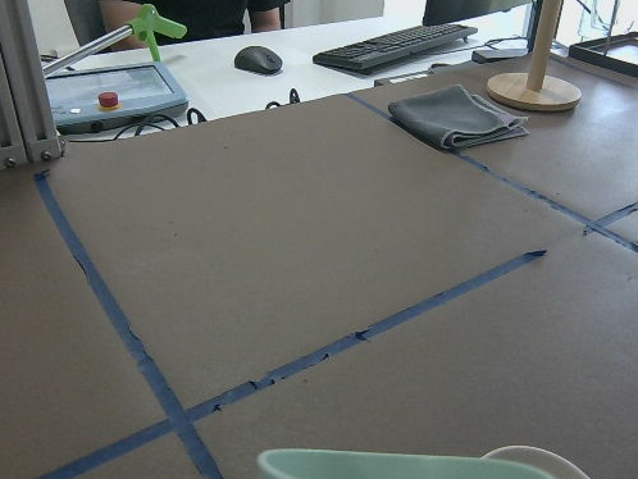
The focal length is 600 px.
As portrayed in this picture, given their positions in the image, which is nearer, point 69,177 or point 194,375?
point 194,375

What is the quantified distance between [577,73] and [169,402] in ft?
2.740

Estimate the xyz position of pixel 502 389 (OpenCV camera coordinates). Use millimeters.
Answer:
(114, 93, 367)

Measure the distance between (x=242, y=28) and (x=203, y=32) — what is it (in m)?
0.124

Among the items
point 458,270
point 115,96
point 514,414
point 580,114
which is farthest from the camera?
point 115,96

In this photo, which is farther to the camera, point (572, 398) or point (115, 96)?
point (115, 96)

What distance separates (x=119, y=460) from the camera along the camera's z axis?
324mm

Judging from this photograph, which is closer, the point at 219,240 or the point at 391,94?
the point at 219,240

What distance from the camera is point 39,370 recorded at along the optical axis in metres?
0.377

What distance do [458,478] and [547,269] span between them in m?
0.317

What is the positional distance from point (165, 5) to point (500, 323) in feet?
4.483

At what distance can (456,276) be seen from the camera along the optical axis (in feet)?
1.529

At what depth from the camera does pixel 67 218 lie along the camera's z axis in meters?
0.527

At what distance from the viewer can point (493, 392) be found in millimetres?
366

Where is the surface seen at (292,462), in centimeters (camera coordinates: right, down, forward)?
(-0.8, 7.0, 19.0)

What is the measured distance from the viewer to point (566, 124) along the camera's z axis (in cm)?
73.9

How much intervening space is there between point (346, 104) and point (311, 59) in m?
0.555

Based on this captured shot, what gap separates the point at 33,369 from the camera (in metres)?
0.378

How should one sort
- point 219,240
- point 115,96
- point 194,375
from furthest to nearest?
point 115,96
point 219,240
point 194,375

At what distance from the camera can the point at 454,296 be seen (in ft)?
1.458

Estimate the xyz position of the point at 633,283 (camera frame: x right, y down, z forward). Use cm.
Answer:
(24.9, 3.5, 46.1)

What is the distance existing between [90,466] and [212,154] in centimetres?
38.4

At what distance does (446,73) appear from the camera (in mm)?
906
